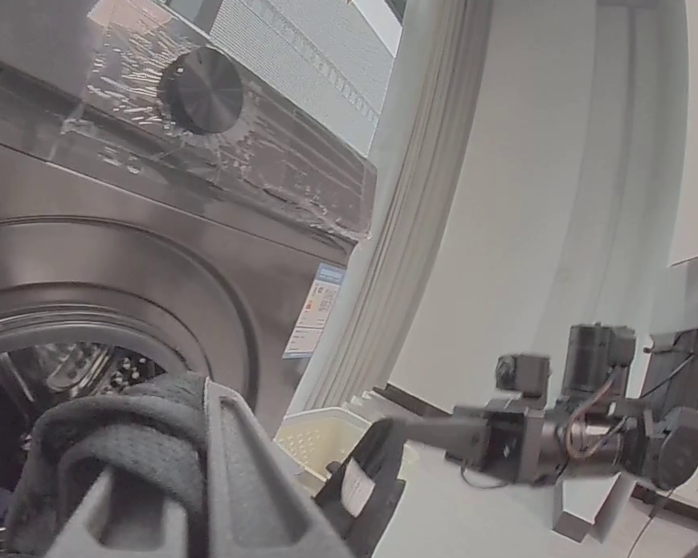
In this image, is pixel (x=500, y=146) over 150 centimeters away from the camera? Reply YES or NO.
YES
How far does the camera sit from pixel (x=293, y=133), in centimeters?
34.9 centimeters.
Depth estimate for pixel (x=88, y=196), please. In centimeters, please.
Close to 20.8 centimeters.
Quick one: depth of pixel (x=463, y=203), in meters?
About 2.682 meters.
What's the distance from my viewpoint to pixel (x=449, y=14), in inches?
I'd estimate 75.0 inches.
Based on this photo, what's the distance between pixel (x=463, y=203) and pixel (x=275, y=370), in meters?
Close to 2.424 meters.
